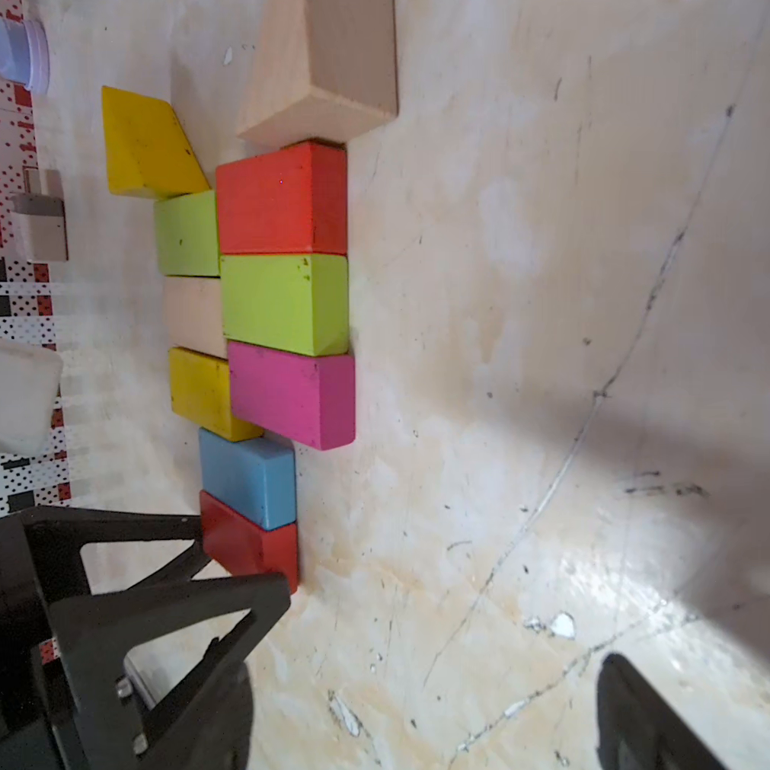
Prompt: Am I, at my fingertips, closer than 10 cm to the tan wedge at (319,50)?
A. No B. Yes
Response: A.

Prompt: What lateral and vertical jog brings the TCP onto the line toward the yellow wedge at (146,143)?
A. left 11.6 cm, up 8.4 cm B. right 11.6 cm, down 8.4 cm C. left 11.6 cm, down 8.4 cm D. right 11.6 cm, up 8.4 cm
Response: A.

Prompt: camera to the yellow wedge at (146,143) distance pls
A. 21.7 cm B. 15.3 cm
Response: A.

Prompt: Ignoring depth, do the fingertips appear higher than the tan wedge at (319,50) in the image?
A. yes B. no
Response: B.

